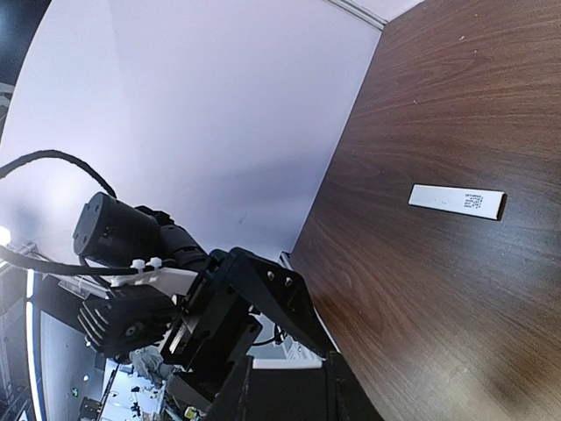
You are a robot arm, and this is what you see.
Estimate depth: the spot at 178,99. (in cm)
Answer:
68.2 cm
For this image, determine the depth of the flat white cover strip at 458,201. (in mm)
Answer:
300 mm
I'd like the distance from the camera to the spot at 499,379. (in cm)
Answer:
17.4 cm
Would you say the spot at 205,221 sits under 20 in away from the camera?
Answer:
no
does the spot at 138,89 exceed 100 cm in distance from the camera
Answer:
no
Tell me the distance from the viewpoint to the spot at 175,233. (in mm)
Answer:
266 mm
